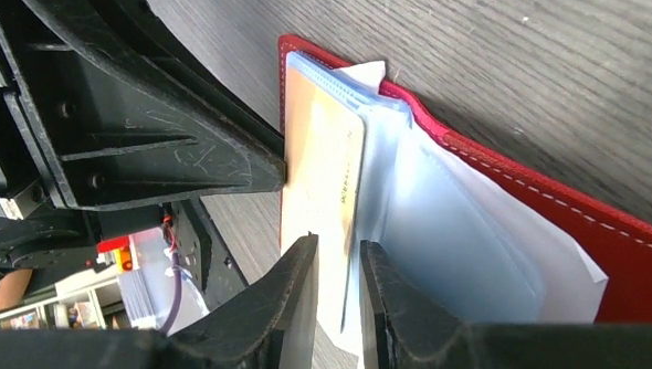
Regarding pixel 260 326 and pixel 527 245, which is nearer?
pixel 260 326

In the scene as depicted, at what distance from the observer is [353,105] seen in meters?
0.140

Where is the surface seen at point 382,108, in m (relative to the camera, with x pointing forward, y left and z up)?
(0.132, -0.016, 0.021)

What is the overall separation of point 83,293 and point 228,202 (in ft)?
13.766

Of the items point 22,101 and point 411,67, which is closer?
point 411,67

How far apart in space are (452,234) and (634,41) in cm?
6.0

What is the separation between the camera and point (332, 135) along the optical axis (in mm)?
152

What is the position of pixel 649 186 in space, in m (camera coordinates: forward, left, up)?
(0.082, -0.058, 0.000)

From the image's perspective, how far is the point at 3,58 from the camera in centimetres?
15.4

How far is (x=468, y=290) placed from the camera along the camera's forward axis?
11.9 centimetres

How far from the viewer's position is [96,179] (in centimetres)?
18.7

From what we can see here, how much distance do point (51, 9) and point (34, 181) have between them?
6.4 cm

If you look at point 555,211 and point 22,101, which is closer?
point 555,211

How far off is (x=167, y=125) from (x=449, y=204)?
10.8 cm

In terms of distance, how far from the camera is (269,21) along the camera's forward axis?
0.644 feet

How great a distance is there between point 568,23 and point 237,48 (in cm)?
17.3

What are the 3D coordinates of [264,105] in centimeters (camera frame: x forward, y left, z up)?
(22.0, 2.8, 3.6)

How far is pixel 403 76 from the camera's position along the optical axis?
0.132 meters

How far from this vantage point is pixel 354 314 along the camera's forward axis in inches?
6.51

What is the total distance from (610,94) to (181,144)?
14.0cm

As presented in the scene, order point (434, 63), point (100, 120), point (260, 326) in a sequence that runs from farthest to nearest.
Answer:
point (100, 120) > point (434, 63) > point (260, 326)

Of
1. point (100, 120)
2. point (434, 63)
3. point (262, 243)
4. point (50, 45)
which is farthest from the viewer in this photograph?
point (262, 243)

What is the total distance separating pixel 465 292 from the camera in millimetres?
120
